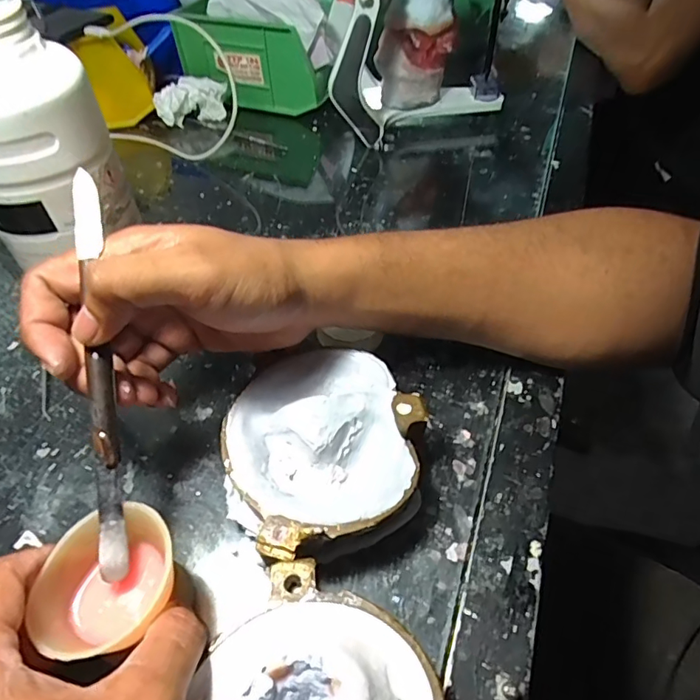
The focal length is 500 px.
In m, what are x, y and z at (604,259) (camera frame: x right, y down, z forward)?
(0.136, -0.048, 0.267)

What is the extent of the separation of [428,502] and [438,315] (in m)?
0.097

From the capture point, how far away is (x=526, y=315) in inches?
10.62

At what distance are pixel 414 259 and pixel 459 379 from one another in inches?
3.37

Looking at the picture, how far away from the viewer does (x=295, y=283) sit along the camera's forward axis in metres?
0.235

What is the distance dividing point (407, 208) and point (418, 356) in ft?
1.089

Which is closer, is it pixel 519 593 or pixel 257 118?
pixel 519 593

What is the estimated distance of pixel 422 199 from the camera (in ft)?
1.952

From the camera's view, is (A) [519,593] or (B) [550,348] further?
(B) [550,348]

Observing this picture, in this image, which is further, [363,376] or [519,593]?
[363,376]

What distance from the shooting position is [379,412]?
0.830 feet

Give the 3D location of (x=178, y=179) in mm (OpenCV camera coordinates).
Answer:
(-163, -161, 475)

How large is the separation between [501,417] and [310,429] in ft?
0.377

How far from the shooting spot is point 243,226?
1.404 ft

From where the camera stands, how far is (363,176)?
0.467 metres

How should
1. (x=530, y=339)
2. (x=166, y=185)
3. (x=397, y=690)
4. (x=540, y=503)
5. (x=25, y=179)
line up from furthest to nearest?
(x=166, y=185)
(x=530, y=339)
(x=540, y=503)
(x=25, y=179)
(x=397, y=690)

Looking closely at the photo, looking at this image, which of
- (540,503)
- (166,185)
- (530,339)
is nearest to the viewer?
(540,503)

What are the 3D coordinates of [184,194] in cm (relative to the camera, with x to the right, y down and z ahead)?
(-15.1, -14.2, 45.8)

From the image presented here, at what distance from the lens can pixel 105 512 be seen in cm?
20.6

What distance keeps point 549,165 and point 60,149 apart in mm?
405

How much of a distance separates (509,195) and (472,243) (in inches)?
7.81

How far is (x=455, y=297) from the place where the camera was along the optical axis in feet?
0.869

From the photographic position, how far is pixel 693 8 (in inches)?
22.67
